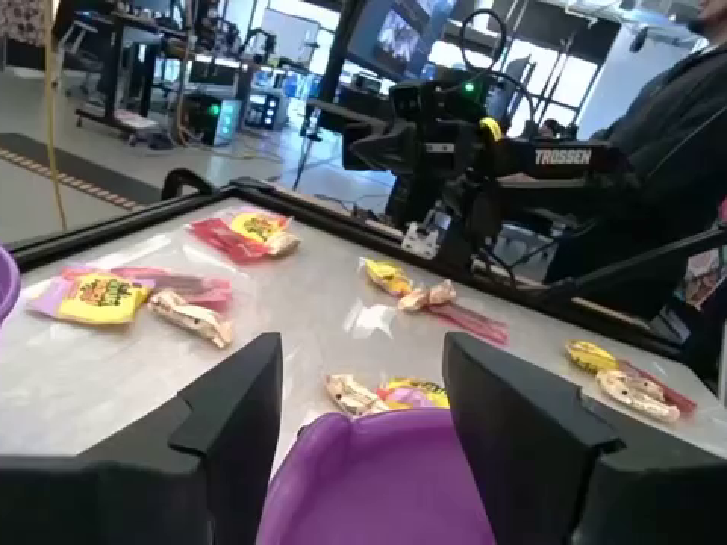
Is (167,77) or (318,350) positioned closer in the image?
(318,350)

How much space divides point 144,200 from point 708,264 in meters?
3.011

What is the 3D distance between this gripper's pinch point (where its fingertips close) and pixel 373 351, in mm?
364

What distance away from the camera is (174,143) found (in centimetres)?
446.9

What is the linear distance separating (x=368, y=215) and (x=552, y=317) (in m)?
0.360

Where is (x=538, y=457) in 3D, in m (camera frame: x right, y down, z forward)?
(0.025, 0.026, 0.072)

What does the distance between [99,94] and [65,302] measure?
5.256 meters

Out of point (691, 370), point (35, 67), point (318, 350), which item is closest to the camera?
point (318, 350)

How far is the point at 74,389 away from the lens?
0.970ft

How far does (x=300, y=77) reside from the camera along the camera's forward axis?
4.774 meters

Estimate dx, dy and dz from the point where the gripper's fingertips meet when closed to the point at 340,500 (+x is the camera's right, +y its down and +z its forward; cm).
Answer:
(-0.7, 4.4, 2.7)

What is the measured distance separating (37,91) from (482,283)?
18.237ft

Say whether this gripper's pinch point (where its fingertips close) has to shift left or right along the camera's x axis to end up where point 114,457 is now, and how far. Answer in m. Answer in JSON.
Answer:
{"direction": "left", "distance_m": 0.029}

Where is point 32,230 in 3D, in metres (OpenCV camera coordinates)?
(-1.574, -0.199, 2.195)

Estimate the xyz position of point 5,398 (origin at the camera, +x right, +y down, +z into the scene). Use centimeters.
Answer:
(-21.2, 7.5, 27.0)

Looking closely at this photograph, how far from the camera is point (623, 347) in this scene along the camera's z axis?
0.721 metres

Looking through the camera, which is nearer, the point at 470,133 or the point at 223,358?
the point at 223,358

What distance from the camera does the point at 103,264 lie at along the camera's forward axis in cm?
44.7

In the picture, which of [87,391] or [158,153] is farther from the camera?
[158,153]

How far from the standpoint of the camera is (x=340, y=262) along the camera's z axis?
0.659 metres

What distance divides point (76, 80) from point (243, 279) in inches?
217.54

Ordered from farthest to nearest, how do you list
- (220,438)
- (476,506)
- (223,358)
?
(223,358), (476,506), (220,438)

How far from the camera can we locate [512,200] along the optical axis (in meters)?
0.704

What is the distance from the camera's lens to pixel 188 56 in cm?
404.6

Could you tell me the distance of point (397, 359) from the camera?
0.473 m

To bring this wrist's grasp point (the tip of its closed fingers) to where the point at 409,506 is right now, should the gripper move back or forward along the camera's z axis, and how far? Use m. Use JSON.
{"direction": "forward", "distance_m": 0.050}

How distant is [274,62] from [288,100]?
0.426 meters
